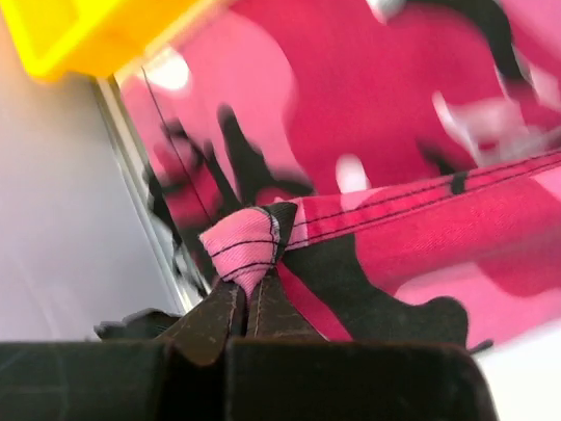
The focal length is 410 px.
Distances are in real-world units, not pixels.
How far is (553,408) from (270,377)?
24.4 centimetres

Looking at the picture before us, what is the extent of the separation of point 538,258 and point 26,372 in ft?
0.58

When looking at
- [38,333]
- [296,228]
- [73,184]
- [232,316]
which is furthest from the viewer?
[73,184]

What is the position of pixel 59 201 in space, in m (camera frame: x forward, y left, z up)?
(0.300, 0.165, 0.007)

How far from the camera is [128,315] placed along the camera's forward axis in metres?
0.30

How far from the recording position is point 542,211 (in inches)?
6.22

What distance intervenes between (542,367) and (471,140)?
12.5 cm

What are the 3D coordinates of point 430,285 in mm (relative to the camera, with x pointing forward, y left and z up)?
(157, -58, -29)

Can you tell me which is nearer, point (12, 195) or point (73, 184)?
point (12, 195)

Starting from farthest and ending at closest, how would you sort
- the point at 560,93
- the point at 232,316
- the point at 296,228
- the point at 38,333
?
the point at 38,333, the point at 560,93, the point at 296,228, the point at 232,316

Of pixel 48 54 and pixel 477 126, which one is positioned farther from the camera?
pixel 48 54

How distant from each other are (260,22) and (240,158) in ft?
0.29

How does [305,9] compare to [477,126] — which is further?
[305,9]

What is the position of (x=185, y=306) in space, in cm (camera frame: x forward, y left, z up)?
(32.9, 7.8, -7.9)

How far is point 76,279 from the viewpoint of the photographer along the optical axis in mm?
278

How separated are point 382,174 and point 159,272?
0.21 meters

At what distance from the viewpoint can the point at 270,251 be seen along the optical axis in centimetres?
13.2

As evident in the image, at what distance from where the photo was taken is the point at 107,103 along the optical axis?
36.4 centimetres

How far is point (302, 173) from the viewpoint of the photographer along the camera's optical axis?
26.2cm

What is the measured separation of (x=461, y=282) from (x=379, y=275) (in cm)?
3.4

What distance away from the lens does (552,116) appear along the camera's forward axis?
208 mm

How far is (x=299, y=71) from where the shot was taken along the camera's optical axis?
262 millimetres

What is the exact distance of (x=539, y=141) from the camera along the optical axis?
21.1 centimetres
